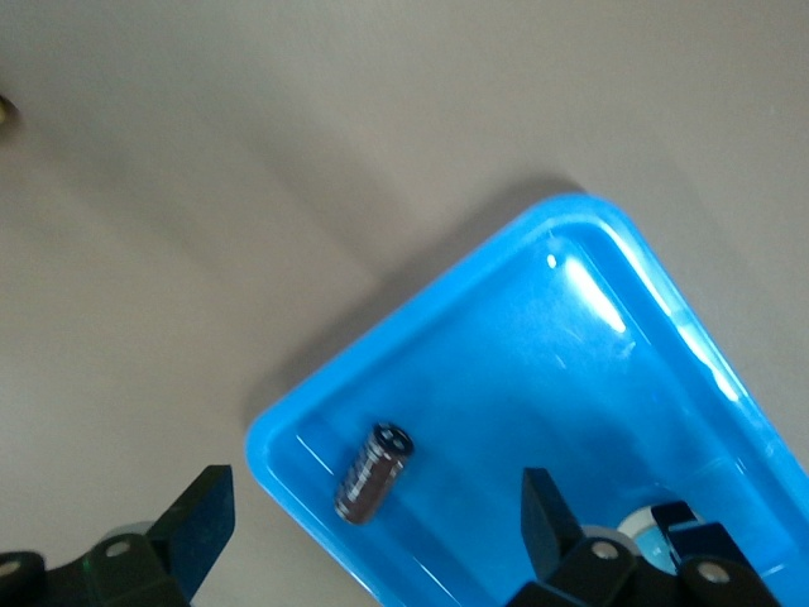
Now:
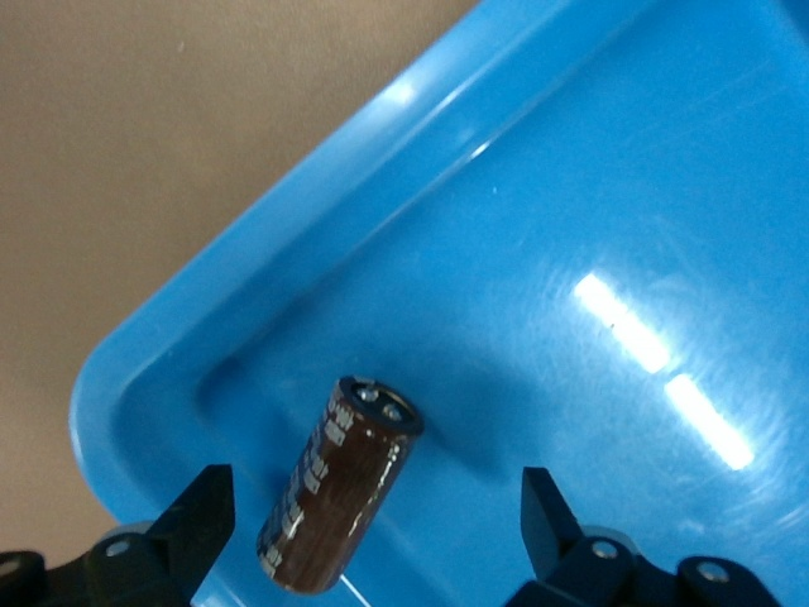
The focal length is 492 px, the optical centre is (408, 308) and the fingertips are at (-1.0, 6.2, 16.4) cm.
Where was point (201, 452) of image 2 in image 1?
[304, 459]
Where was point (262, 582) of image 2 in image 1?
[335, 519]
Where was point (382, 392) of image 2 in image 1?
[393, 431]
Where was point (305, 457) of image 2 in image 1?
[357, 464]
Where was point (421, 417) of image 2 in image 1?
[412, 443]
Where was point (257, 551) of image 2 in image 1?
[333, 505]
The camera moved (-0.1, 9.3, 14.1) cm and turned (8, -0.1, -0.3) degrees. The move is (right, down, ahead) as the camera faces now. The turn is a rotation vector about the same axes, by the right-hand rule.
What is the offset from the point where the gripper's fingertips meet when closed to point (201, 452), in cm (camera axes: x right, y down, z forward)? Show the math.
In image 1: (304, 459)
Lens distortion: small
Corrected for the turn = (304, 459) rotated by (-8, 0.1, 0.3) degrees = (298, 537)
Parallax in x = 298 - 201 = 97 px
Pixels from centre = 298 - 408 = -110 px
Depth = (focal length * move right - pixels from centre * move ahead) / parallax = (492 * (-0.1) - (-110) * 14.1) / 97 = (-49.2 - (-1551)) / 97 = 1501.8 / 97 = 15.5 cm
Right of the camera = (x - centre x) * depth / focal length = (201 - 408) * 15.5 / 492 = -6.5 cm
Down from the camera = (y - centre y) * depth / focal length = (452 - 308) * 15.5 / 492 = 4.5 cm
From the fingertips = (right, down, depth) - fingertips = (-6.5, 4.5, 15.5) - (-1.0, 6.2, 16.4) = (-5.5, -1.7, -0.9) cm
If I closed now, would that point be between the fingertips? no
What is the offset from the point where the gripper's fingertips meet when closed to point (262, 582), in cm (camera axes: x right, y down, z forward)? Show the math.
In image 1: (335, 519)
Lens distortion: small
Corrected for the turn = (335, 519) rotated by (-8, 0.1, 0.3) degrees = (329, 606)
Parallax in x = 329 - 262 = 67 px
Pixels from centre = 329 - 408 = -79 px
Depth = (focal length * move right - pixels from centre * move ahead) / parallax = (492 * (-0.1) - (-79) * 14.1) / 67 = (-49.2 - (-1113.9)) / 67 = 1064.7 / 67 = 15.9 cm
Right of the camera ~ -4.8 cm
Down from the camera ~ 9.0 cm
From the fingertips = (right, down, depth) - fingertips = (-4.8, 9.0, 15.9) - (-1.0, 6.2, 16.4) = (-3.8, 2.8, -0.5) cm
If I closed now, would that point be between the fingertips? no
